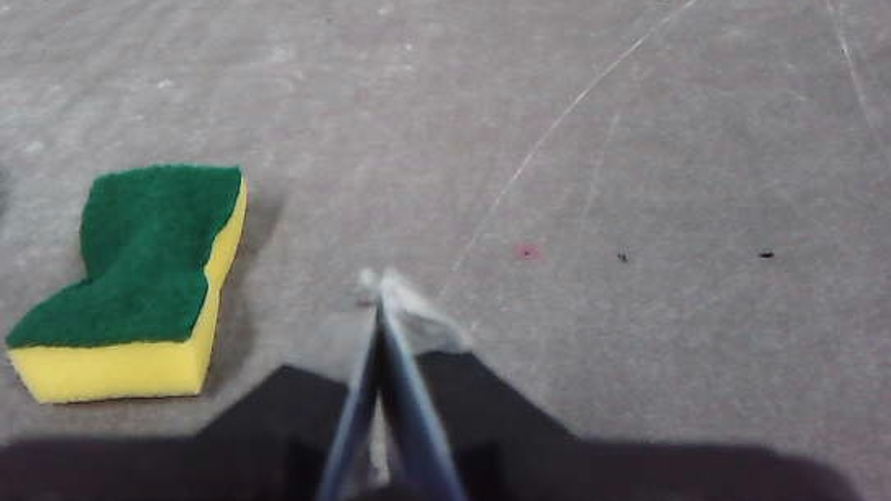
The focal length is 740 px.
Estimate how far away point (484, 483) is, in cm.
6.3
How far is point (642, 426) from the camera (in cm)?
23.7
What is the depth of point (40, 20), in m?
0.601
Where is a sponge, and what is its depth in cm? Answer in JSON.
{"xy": [128, 330], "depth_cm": 25.5}
